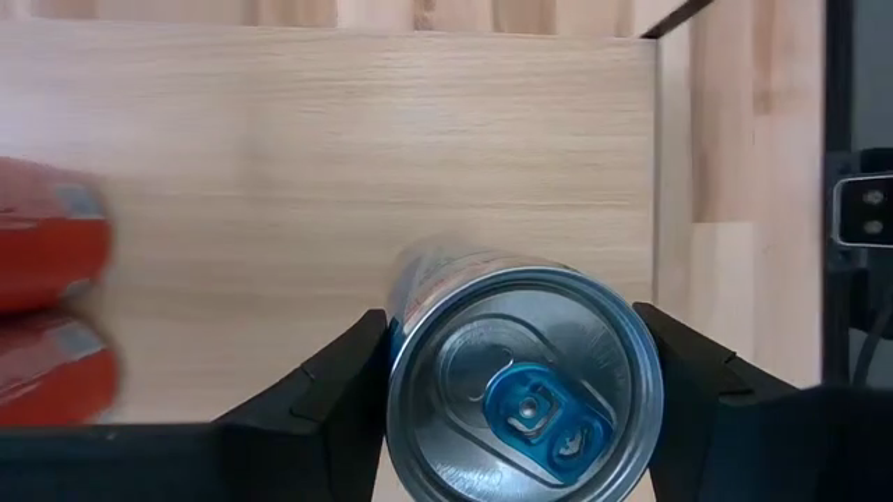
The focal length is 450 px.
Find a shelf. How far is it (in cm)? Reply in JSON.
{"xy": [349, 181], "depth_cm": 22.4}
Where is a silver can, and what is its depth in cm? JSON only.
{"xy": [523, 366], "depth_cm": 8.2}
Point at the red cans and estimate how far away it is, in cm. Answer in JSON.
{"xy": [53, 374], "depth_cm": 17.7}
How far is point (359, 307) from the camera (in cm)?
23.0
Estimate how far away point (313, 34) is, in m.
0.216
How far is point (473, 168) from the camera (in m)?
0.230
